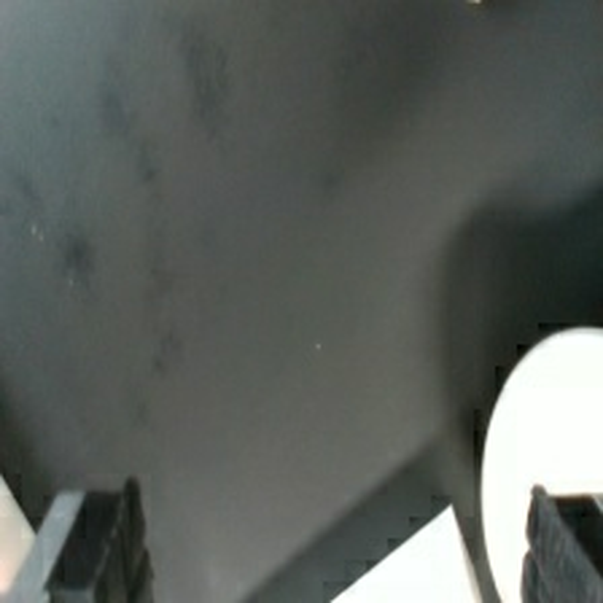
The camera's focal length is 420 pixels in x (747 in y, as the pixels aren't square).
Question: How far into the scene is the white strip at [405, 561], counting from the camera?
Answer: 16.5 centimetres.

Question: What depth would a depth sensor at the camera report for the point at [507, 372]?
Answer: 15.4 centimetres.

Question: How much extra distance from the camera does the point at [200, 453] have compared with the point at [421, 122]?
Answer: 3.1 centimetres.

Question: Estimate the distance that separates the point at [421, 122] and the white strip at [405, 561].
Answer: 9.3 centimetres.

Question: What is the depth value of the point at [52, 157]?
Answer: 14.4 centimetres.

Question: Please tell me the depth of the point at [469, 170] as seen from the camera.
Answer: 13.9 centimetres.

